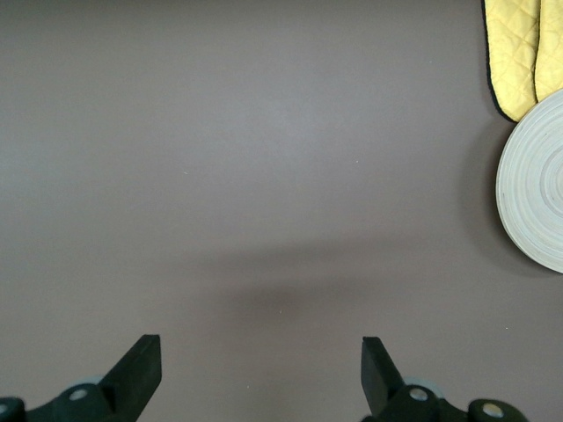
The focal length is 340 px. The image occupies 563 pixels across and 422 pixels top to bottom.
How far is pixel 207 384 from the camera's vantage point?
596mm

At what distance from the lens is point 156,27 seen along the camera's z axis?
0.529m

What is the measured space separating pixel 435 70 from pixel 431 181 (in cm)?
17.3

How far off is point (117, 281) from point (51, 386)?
23.4cm

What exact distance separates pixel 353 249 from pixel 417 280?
12.2cm

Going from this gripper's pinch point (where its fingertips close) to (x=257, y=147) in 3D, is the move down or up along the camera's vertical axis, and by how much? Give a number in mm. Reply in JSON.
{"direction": "up", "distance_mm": 171}

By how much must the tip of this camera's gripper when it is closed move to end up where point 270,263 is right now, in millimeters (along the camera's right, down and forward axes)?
(-13, 18, 404)

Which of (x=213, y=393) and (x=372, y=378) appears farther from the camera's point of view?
(x=213, y=393)

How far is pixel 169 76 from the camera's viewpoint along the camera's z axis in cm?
53.8

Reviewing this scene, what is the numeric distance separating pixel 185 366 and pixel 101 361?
0.488ft

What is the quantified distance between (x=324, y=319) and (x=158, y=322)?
0.284 metres

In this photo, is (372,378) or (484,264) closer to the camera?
(372,378)

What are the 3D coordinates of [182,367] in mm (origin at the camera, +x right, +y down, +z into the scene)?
(-178, 268, 593)

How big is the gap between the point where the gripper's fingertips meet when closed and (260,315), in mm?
430

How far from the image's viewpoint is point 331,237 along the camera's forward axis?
0.562 meters

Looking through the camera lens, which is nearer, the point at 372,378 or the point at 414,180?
the point at 372,378

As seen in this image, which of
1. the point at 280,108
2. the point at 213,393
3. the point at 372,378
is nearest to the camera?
the point at 372,378

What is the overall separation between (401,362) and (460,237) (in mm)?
236

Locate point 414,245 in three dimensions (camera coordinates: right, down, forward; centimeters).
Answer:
(21.6, 5.1, 56.2)

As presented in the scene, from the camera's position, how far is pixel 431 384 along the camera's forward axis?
590mm

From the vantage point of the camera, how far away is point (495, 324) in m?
0.575

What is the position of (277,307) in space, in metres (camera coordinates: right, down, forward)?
(-0.011, 0.157, 0.577)

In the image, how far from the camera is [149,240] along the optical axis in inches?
22.38

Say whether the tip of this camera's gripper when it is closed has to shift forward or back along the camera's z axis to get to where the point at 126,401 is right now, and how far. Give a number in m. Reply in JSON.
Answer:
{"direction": "back", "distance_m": 0.045}

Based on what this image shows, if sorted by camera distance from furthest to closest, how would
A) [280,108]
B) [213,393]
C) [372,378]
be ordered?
[213,393] → [280,108] → [372,378]

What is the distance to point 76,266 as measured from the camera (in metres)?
0.577

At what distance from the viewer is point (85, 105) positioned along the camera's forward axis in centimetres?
54.5
